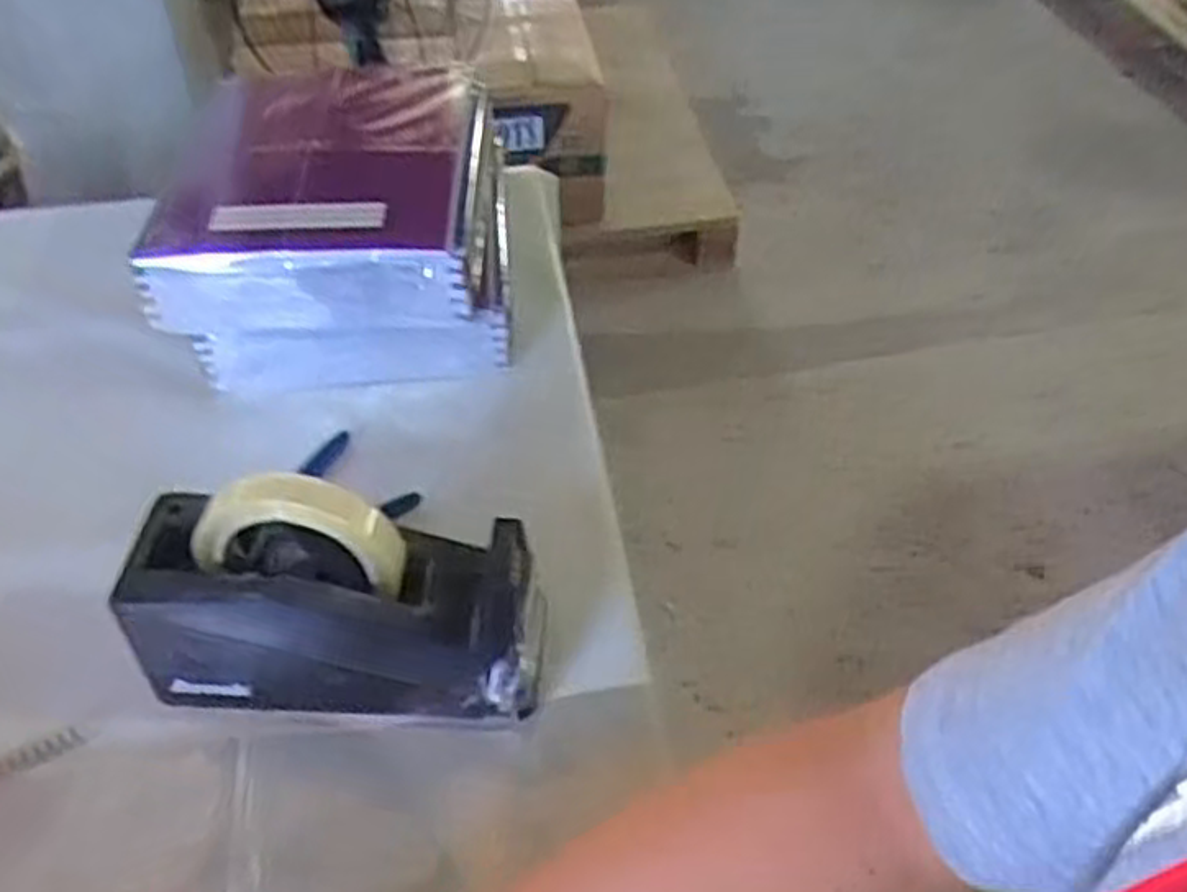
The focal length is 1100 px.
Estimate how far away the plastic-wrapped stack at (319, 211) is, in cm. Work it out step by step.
Endpoints: (129, 257), (509, 257)
True span: about 27.6 cm
Span in pixels = 509 - 129 = 380 px
Distance from the camera = focal length * true span / span in pixels = 1100 * 27.6 / 380 = 79.9 cm
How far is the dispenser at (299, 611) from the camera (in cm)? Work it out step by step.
Endpoints: (113, 584), (544, 606)
True span: about 21.9 cm
Span in pixels = sqrt((544 - 113)^2 + (606 - 584)^2) = 432 px
Distance from the camera = focal length * true span / span in pixels = 1100 * 21.9 / 432 = 55.8 cm
